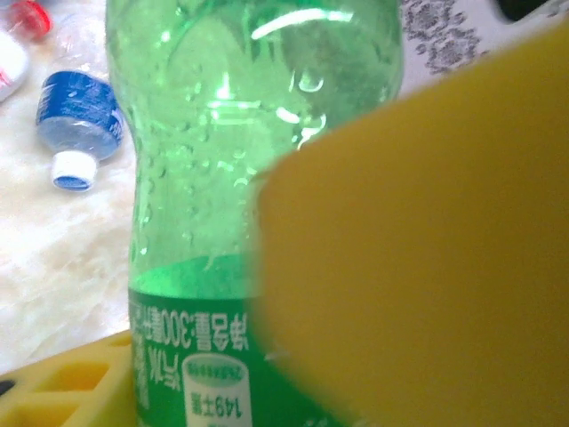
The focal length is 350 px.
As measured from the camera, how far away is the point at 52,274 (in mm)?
273

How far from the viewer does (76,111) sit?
0.271 metres

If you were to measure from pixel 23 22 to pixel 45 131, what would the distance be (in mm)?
125

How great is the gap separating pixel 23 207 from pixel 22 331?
0.096 meters

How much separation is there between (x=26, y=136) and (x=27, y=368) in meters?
0.302

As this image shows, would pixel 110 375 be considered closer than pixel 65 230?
Yes

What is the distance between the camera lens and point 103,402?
0.062 metres

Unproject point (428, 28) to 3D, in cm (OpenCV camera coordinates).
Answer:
(20.5, -25.7, 47.6)

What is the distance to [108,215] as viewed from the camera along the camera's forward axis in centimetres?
31.6

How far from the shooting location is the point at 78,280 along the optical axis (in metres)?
0.282

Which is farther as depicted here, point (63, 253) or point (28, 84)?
point (28, 84)

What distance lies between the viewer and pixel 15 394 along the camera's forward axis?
6.0 centimetres

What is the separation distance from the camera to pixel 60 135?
0.903 ft

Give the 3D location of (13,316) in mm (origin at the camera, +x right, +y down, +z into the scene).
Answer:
(-191, 72, 249)

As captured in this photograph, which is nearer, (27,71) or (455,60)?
(27,71)

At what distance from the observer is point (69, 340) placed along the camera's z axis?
10.38 inches

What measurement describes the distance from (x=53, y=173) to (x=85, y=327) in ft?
0.406
